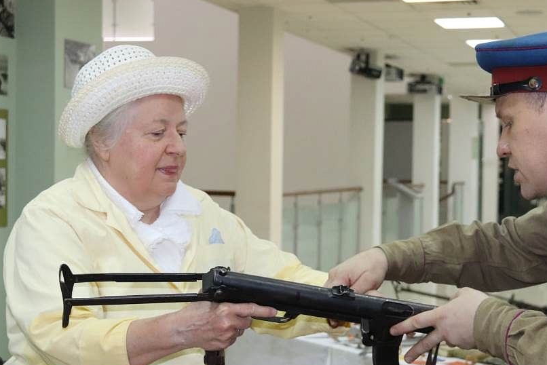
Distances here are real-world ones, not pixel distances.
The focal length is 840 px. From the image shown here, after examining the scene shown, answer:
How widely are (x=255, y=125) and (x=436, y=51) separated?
4622 millimetres

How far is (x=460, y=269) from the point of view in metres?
2.23

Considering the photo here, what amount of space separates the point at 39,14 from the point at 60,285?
164 inches

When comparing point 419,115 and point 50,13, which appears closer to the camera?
point 50,13

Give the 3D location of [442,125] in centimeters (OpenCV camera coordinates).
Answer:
(501, -171, 2475)

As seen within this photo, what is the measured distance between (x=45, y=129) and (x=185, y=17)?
372 inches

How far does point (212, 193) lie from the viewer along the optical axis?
31.2 ft

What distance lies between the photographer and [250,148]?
1013 cm

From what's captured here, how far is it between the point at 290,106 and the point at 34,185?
467 inches

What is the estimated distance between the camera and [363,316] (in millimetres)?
1772

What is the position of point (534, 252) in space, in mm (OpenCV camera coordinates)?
(696, 187, 2204)

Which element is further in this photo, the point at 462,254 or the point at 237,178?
the point at 237,178

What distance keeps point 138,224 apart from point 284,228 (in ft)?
26.6

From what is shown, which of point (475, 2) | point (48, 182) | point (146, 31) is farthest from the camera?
point (146, 31)

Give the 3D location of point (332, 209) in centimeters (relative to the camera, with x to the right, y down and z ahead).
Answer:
(83, 38, 1164)

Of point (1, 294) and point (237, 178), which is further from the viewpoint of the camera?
point (237, 178)

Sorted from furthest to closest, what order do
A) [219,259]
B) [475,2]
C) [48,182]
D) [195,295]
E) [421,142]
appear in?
[421,142] > [475,2] > [48,182] > [219,259] > [195,295]

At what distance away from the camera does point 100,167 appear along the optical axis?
214 cm

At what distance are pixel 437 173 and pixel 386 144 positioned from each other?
8057 millimetres

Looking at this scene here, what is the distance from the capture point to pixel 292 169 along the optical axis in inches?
681

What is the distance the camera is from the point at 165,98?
212 cm

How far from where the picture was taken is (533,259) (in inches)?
87.1

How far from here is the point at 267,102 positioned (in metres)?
10.1
